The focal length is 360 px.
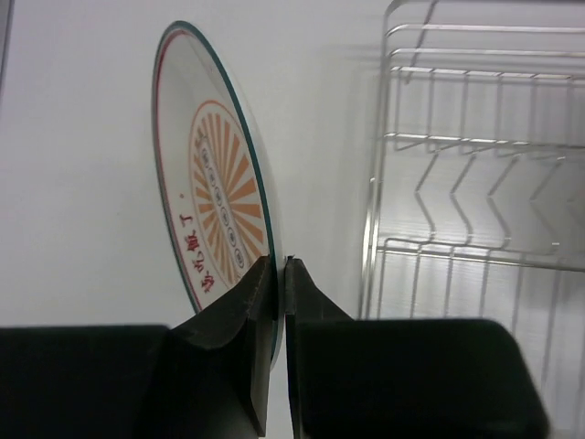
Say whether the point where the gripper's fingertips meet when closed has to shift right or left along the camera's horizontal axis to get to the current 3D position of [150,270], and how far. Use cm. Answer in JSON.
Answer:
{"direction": "left", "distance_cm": 14.6}

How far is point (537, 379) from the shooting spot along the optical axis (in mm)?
329

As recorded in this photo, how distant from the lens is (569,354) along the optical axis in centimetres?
32.7

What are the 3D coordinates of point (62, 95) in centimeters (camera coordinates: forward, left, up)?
(39.3, 25.9, 13.8)

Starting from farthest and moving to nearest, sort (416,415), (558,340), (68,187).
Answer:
(68,187) → (558,340) → (416,415)

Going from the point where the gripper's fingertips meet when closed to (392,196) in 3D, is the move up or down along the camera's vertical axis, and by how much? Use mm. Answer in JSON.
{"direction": "up", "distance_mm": 41}

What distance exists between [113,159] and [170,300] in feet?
0.535

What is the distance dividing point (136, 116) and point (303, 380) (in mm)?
409

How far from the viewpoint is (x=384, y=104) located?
1.152 feet

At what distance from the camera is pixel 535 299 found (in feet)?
1.087

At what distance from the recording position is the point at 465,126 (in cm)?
34.2

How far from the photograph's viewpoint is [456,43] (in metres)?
0.345

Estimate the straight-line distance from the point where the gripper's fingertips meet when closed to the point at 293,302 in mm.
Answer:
57

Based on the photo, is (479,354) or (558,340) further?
(558,340)

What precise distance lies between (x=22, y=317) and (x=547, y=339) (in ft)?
1.784

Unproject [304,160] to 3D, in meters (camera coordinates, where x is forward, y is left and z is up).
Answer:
(0.359, -0.009, 0.059)

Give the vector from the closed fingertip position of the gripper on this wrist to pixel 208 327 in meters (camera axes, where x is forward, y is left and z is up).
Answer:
(-0.074, 0.012, -0.004)

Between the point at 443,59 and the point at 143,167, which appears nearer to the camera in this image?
the point at 443,59

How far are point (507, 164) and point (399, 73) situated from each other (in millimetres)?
135

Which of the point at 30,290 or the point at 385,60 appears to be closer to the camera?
the point at 385,60

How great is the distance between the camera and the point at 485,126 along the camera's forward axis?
340 millimetres

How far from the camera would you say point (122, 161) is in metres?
0.382

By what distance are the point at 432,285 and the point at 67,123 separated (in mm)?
423

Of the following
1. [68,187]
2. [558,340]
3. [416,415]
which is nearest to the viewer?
[416,415]

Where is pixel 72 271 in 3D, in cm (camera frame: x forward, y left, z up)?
(38.7, 24.4, -5.6)

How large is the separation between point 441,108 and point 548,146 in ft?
0.347

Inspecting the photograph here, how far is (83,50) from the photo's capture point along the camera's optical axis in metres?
0.391
